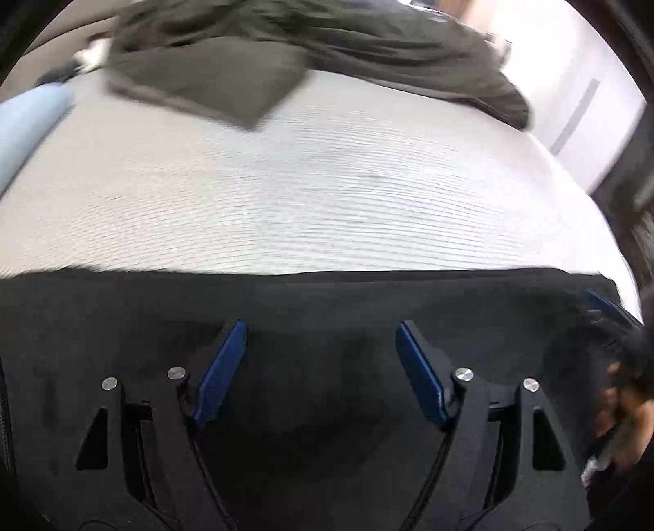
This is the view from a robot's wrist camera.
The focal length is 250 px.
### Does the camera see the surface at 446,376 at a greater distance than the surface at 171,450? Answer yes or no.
Yes.

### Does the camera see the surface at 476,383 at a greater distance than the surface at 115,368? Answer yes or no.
No.

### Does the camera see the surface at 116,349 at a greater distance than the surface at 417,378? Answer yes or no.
Yes.

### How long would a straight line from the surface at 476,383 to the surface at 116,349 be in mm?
169 mm.

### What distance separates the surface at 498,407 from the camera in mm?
50 mm.

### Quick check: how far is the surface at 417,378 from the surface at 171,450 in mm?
77 mm.

